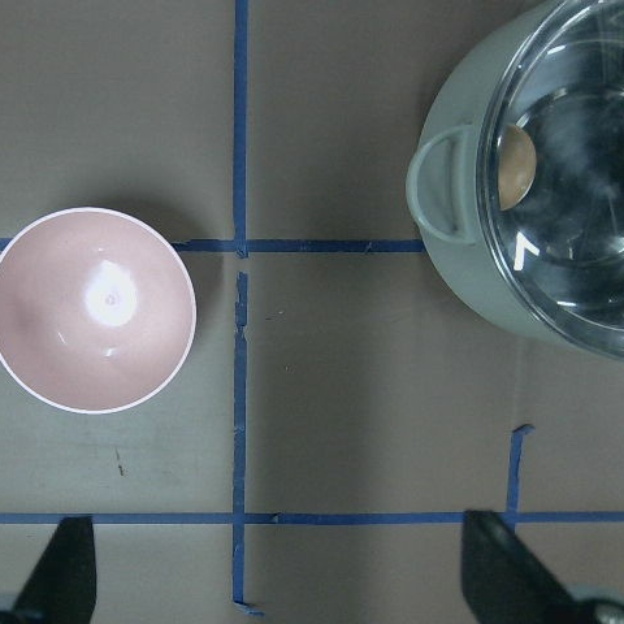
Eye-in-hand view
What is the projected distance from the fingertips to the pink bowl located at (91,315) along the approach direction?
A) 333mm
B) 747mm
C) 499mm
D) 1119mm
A
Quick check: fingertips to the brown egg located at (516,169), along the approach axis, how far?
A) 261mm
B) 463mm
A
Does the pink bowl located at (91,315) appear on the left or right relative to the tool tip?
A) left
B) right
A
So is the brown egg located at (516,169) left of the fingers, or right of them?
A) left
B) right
B
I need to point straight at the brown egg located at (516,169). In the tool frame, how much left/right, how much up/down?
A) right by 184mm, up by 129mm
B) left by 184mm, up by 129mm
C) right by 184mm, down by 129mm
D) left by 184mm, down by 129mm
A
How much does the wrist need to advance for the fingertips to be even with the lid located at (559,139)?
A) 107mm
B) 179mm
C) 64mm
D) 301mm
D
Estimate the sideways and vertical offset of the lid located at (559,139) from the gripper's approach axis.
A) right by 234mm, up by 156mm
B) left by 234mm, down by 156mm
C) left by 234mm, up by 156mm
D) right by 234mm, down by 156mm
A
